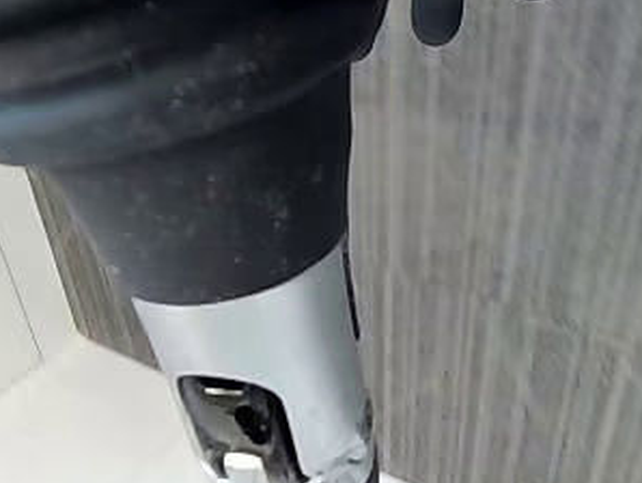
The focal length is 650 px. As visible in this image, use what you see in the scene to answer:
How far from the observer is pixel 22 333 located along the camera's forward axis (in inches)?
52.57

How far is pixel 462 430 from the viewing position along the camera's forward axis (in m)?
0.829

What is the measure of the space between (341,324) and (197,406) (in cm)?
2.0

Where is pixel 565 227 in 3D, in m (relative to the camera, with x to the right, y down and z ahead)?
(0.244, -0.014, 0.657)

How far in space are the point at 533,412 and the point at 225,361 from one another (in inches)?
30.27

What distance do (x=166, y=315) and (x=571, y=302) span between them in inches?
26.74

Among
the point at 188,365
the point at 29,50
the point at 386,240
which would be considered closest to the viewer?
the point at 29,50

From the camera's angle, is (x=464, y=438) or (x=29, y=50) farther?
(x=464, y=438)

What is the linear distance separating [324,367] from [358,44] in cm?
3.7

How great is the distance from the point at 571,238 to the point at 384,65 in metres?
0.258

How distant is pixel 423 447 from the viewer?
2.823 feet

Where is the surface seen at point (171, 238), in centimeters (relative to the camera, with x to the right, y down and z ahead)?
(-1.6, 0.0, 6.7)

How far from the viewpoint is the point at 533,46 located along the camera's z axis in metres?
0.597

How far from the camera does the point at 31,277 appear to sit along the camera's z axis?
1329 mm

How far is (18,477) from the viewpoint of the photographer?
114.4 centimetres

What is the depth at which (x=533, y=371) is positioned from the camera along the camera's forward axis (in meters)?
0.751

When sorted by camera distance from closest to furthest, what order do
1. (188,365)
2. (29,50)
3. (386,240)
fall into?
(29,50)
(188,365)
(386,240)

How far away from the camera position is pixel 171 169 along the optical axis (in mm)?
63

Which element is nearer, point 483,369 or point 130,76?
point 130,76

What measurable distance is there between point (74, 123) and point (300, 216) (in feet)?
0.082

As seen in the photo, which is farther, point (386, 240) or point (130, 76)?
point (386, 240)

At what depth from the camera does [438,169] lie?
27.54 inches

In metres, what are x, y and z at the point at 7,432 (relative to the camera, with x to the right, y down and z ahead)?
(-0.602, 0.366, 1.237)
